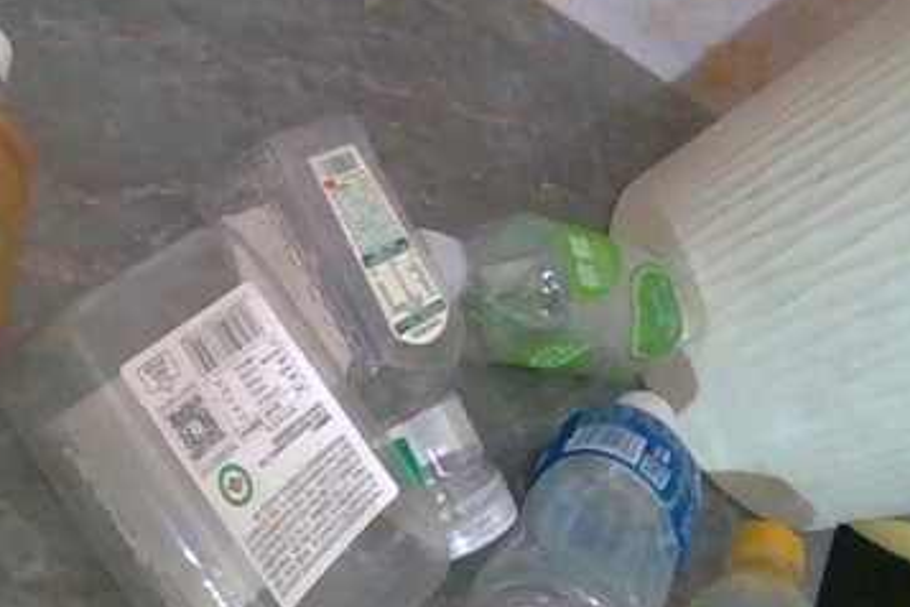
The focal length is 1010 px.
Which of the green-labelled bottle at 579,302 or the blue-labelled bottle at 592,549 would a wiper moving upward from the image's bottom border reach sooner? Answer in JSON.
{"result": "the blue-labelled bottle"}
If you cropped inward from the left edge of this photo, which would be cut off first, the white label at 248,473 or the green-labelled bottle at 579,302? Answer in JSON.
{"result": "the white label"}
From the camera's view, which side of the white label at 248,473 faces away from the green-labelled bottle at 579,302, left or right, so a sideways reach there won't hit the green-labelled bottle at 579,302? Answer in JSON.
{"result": "left"}
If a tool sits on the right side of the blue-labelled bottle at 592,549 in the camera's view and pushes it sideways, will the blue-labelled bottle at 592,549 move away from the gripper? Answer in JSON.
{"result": "no"}
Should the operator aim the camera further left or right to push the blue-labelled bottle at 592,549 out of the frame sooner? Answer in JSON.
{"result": "left"}
